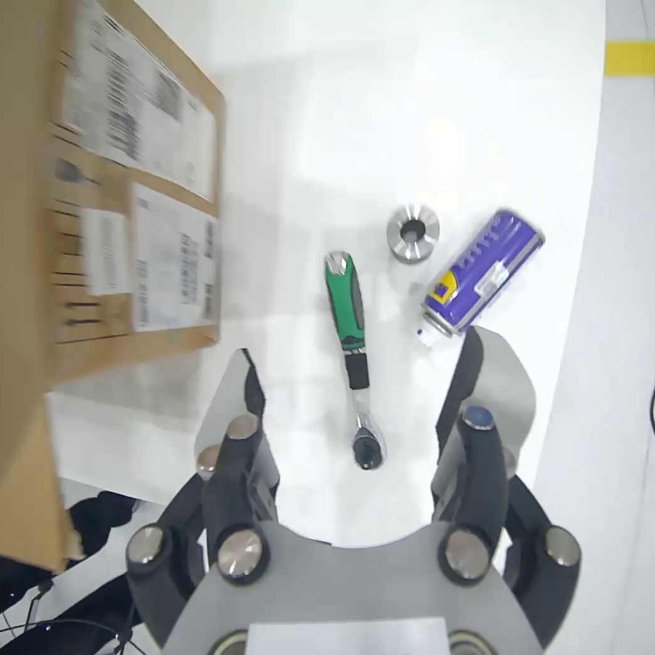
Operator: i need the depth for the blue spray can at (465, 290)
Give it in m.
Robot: roughly 0.226 metres
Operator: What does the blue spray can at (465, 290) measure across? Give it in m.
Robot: roughly 0.041 metres
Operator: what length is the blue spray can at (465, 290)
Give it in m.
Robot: roughly 0.120 metres
